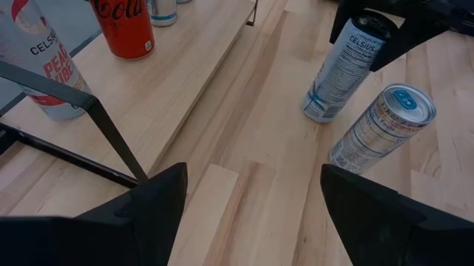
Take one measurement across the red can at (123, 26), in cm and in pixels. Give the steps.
Real size ≈ 6.3 cm
Edge pixels: (102, 32), (149, 21)
Apparent size = √((149 − 102)² + (32 − 21)²) = 48 px
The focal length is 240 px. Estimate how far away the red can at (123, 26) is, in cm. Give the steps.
Depth = focal length × real size ÷ apparent size = 240 × 6.3 ÷ 48 = 31.5 cm
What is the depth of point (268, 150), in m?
0.349
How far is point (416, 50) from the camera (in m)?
0.515
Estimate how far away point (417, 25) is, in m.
0.229
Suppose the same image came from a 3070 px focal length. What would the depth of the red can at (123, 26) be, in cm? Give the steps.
Depth = focal length × real size ÷ apparent size = 3070 × 6.3 ÷ 48 = 402.9 cm
